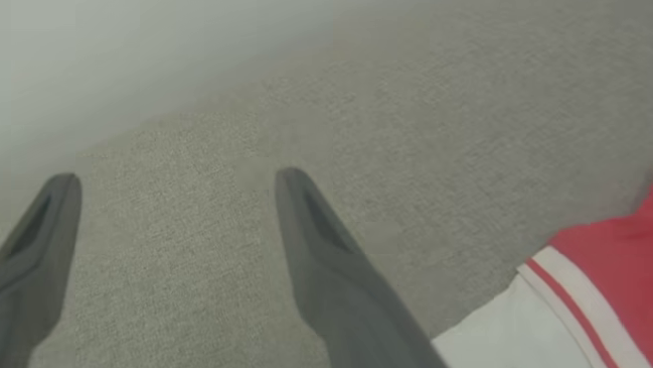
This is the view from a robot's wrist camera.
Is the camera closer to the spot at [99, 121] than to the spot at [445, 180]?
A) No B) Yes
A) No
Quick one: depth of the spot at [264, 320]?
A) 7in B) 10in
B) 10in
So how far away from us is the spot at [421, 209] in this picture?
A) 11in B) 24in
A) 11in
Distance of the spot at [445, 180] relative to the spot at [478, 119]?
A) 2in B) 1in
A) 2in
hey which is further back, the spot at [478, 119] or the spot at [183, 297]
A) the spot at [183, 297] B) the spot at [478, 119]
B) the spot at [478, 119]
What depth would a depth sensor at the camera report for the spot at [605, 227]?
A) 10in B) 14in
A) 10in
